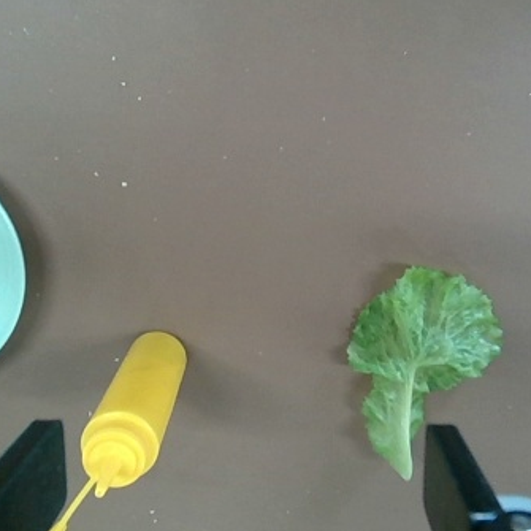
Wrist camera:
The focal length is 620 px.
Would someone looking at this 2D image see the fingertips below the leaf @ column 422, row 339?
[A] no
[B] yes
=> [B]
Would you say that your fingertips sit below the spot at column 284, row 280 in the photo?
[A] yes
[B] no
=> [A]
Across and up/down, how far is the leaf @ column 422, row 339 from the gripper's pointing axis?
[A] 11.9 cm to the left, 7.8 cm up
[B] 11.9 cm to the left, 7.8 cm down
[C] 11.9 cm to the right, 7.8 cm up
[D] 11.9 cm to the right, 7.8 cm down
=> [D]
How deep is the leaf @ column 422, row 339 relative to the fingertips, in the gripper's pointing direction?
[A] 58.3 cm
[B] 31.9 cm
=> [B]
